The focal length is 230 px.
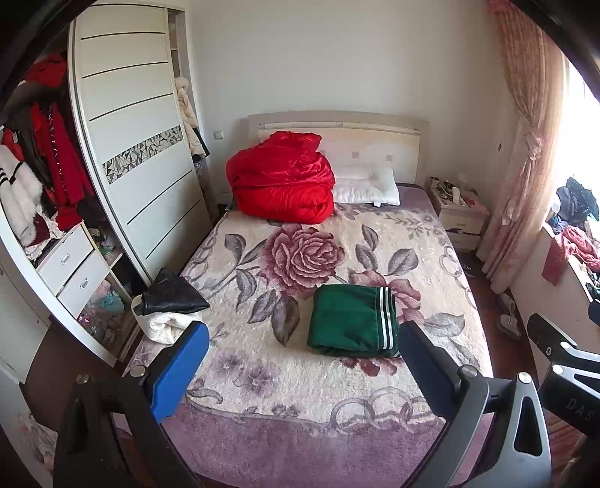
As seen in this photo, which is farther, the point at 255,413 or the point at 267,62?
the point at 267,62

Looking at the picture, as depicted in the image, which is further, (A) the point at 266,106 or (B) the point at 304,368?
(A) the point at 266,106

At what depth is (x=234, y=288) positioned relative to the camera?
1015 mm

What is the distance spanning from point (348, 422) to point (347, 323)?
33.8cm

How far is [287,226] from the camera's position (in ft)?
4.37

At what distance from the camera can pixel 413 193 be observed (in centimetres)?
150.7

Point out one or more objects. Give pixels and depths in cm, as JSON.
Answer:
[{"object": "floral bed cover", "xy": [300, 382], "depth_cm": 67.6}, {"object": "wardrobe", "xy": [135, 158], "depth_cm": 111.7}, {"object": "white pillow", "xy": [365, 185], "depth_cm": 147.8}, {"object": "green garment", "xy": [352, 319], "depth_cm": 76.4}]

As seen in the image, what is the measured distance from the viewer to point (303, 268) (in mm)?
1080

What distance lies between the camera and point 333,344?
70.3cm

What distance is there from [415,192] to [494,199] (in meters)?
0.81

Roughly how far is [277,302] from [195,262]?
1.780 feet

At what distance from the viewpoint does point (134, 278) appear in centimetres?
137.5

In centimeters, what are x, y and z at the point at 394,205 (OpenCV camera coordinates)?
(61.9, -33.3, 140.2)

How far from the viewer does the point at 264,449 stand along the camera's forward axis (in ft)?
1.66

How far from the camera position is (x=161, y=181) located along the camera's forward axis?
1417 mm

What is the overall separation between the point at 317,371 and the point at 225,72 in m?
2.09

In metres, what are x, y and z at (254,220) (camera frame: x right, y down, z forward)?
(-0.289, -0.219, 1.406)
